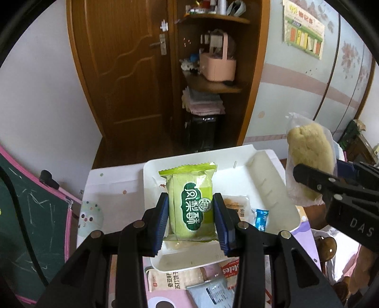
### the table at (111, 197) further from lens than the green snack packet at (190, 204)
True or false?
true

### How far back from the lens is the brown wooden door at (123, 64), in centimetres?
around 94.2 centimetres

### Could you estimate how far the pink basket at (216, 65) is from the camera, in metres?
around 0.684 metres

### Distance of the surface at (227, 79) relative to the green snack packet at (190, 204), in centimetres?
around 86.3 centimetres

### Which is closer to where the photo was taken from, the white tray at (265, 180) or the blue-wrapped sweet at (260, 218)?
the blue-wrapped sweet

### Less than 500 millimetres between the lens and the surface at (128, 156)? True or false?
false

